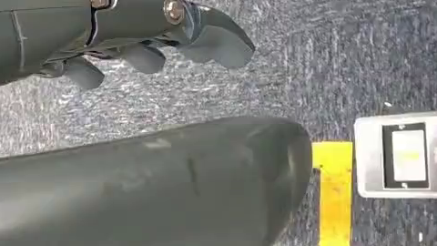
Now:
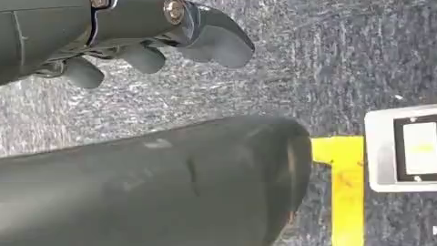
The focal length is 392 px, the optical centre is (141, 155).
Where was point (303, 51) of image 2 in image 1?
[296, 56]
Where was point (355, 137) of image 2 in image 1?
[344, 142]
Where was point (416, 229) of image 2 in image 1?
[402, 235]
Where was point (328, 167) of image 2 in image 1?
[316, 171]
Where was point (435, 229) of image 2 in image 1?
[421, 236]
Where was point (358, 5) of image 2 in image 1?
[350, 12]
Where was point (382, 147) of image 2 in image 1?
[371, 153]
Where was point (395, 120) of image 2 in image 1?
[384, 127]
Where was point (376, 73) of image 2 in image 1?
[367, 80]
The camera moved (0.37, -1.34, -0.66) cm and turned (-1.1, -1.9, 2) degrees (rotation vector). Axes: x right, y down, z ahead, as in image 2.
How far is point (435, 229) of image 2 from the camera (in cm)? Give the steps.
Match in image 1: (421, 236)
Lens distortion: too large to triangulate
Depth by eye ~ 53.5 cm
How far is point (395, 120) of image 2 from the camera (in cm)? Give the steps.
Match in image 1: (384, 127)
Lens distortion: small
Corrected for the turn = (384, 127) rotated by (1.1, 1.9, -2) degrees = (402, 110)
Parallax in y = 110 - 120 = -10 px
Pixels from centre = 110 - 155 = -45 px
Depth = (focal length * move down - pixels from centre * move ahead) / parallax = (392 * (-1.34) - (-45) * (-0.66)) / (-10) = (-525.28 - 29.7) / (-10) = -554.98 / (-10) = 55.5 cm
